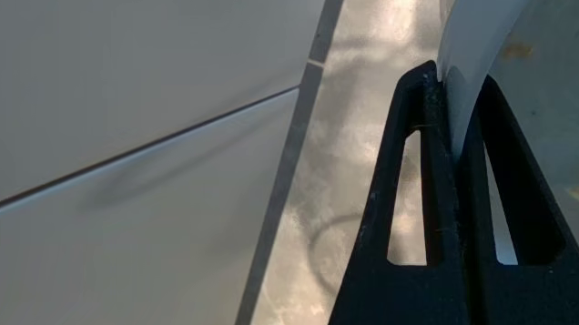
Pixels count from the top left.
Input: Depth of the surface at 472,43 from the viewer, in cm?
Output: 10.3
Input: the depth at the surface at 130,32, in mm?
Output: 293
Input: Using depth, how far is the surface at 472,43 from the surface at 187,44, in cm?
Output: 25.9
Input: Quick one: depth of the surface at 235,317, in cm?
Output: 71.4
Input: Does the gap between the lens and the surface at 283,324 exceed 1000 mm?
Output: No.
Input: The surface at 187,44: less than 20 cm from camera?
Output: No.
